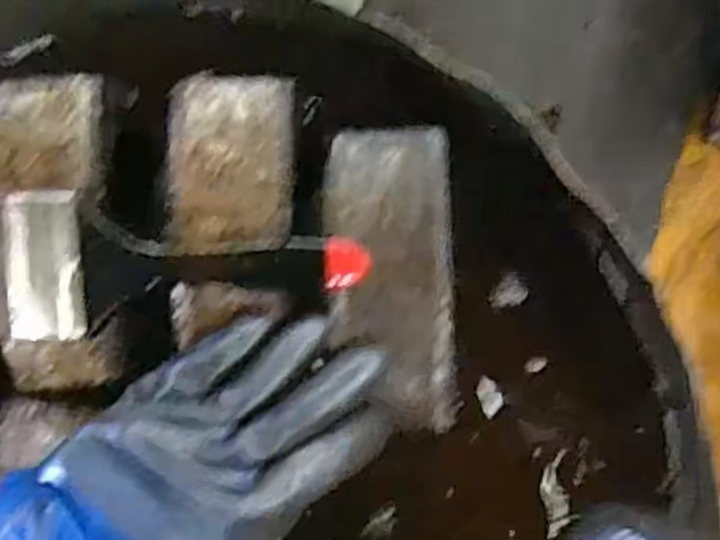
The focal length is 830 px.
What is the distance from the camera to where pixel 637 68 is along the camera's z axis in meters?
0.782

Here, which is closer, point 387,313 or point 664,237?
point 387,313

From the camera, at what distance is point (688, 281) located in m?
0.820

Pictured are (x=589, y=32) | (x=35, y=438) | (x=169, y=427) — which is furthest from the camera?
(x=589, y=32)

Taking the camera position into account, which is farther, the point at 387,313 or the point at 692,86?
the point at 692,86

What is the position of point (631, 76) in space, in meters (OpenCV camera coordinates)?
(0.259, -0.184, 0.780)

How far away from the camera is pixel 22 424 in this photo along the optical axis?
437 mm

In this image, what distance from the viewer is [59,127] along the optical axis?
1.366 ft

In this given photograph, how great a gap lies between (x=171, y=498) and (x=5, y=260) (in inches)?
5.31

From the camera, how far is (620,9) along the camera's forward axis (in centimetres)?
77.1

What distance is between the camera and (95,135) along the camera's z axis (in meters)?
0.419

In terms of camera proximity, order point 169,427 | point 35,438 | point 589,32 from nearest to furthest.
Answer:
point 169,427, point 35,438, point 589,32

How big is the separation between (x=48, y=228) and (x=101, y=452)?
4.20 inches

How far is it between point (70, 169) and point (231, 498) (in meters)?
0.178

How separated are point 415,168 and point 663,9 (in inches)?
19.67

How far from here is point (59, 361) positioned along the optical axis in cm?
44.1

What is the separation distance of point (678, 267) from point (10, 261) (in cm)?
64.4

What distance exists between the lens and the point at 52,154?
16.29 inches

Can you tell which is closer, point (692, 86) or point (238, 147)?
point (238, 147)

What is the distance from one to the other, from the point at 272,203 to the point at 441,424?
0.143 m

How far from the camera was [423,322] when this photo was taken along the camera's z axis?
0.408m

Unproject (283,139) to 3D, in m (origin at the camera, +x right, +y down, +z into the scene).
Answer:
(-0.038, -0.065, 0.413)

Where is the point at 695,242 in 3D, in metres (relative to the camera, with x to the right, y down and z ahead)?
(0.336, -0.028, 0.817)
